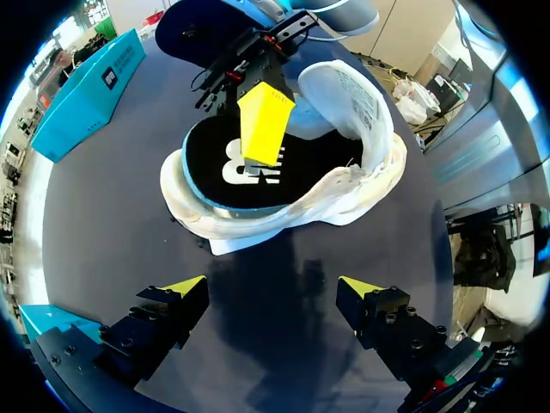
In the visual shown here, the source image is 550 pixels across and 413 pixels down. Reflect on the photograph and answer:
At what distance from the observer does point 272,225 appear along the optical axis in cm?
12.8

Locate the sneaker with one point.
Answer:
(361, 163)

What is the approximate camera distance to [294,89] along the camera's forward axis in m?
0.271

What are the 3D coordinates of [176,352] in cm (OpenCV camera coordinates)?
(-12.8, 18.7, 16.0)

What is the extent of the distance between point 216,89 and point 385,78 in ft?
8.344

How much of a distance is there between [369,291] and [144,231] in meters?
0.252

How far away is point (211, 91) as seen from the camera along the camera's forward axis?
0.414ft

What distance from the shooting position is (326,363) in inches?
6.62

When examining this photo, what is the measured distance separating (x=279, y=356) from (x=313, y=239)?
15.5 centimetres

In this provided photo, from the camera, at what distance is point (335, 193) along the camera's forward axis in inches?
4.82

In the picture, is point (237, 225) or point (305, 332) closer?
point (237, 225)

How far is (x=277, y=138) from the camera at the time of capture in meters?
0.089

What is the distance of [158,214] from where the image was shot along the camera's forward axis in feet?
0.671

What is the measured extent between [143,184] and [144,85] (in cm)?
29.1

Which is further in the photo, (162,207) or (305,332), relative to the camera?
(162,207)

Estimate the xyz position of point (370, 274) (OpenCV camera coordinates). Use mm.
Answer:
(126, 83, 201)

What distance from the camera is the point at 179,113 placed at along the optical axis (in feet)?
0.811

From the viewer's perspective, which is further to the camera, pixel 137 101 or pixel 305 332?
pixel 137 101
